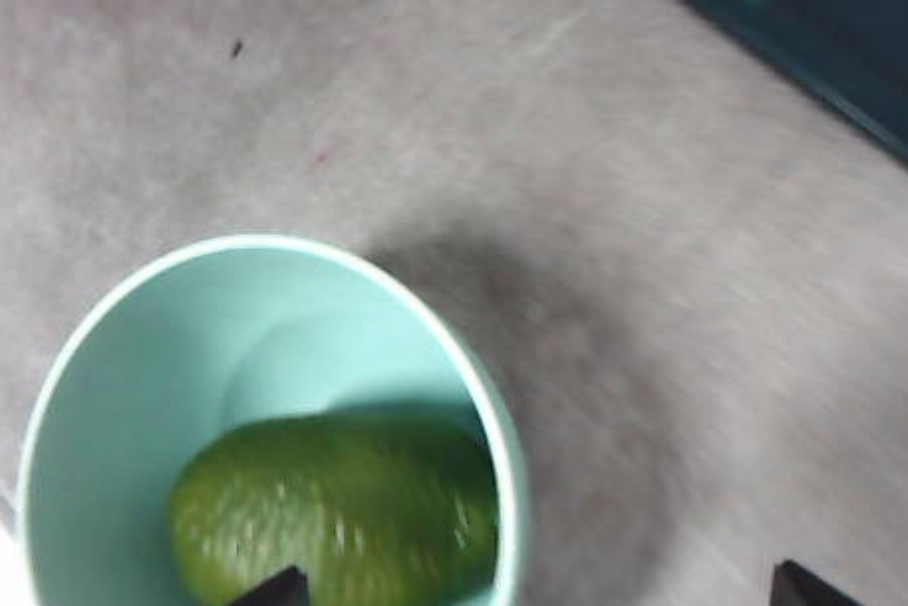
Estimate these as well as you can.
Horizontally, the bowl at (126, 352) is offset from the gripper to the left.
The bowl at (126, 352) has a depth from the camera of 8.4 inches.
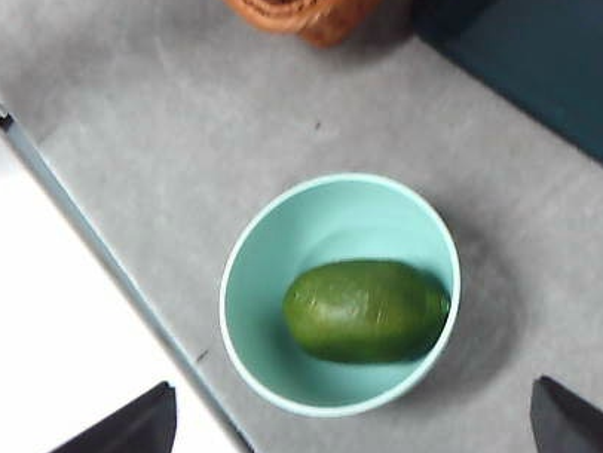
Horizontally, the teal bowl at (256, 369) is offset from the gripper to the left.
The teal bowl at (256, 369) has a depth from the camera of 12.6 inches.
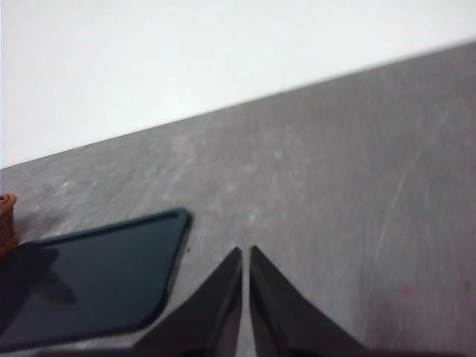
Horizontally, the tray at (90, 276) is offset from the gripper to the left.
The tray at (90, 276) has a depth from the camera of 14.2 inches.
